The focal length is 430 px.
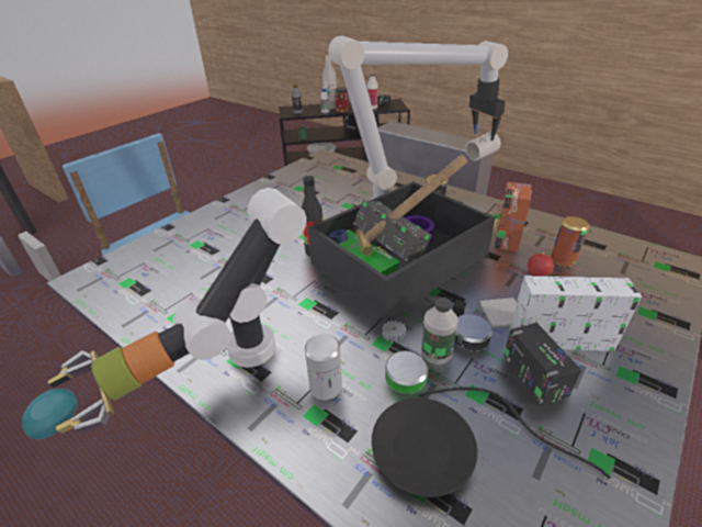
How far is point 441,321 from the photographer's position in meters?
0.841

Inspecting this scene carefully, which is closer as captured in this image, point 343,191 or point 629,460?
point 629,460

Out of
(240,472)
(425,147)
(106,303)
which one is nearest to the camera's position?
(106,303)

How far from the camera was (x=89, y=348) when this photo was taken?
202.6cm

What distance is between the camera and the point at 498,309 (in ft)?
3.353

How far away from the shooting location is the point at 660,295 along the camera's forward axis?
3.462 feet

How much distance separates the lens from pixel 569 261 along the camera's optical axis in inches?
45.02

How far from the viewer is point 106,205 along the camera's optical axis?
181.6cm

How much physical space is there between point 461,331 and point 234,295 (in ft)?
1.586

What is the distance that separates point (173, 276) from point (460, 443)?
841 millimetres

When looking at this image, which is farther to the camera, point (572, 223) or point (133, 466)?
point (133, 466)

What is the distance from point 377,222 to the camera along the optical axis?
1.100m

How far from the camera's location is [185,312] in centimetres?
79.2

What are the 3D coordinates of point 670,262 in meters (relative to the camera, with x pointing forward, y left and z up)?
(1.160, -0.867, 0.001)

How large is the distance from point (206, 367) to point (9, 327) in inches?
74.17

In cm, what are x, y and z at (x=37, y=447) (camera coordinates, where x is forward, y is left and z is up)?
(162.7, 119.1, -69.9)

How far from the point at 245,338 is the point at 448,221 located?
2.271 feet
